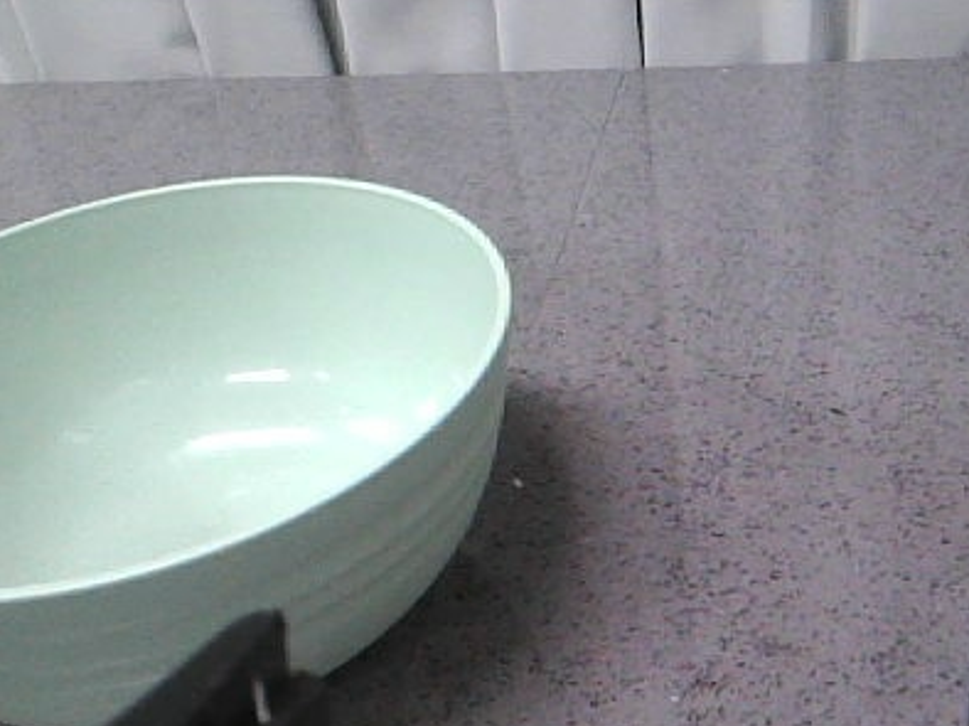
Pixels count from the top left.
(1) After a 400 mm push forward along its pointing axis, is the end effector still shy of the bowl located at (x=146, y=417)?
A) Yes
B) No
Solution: B) No
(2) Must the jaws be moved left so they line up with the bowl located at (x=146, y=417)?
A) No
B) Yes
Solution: B) Yes
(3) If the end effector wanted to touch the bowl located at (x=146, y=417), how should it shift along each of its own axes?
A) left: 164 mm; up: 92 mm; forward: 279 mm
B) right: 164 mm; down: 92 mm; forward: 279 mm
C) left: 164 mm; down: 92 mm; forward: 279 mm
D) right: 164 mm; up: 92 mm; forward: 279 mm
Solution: C) left: 164 mm; down: 92 mm; forward: 279 mm
